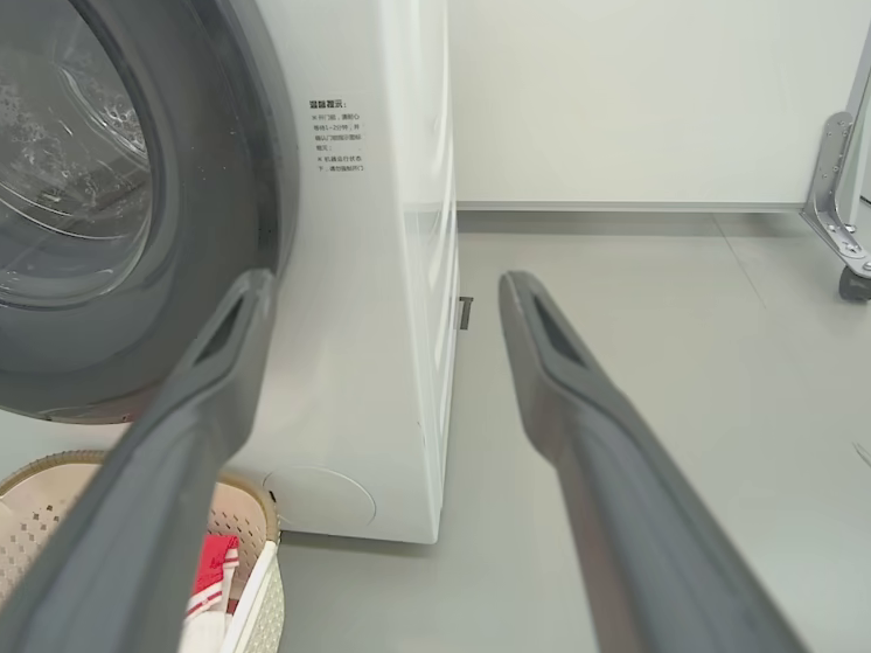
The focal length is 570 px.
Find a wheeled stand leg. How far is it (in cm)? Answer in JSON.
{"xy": [861, 278], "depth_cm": 76.6}
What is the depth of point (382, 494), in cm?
50.6
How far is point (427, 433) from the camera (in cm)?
47.5
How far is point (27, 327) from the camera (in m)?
0.445
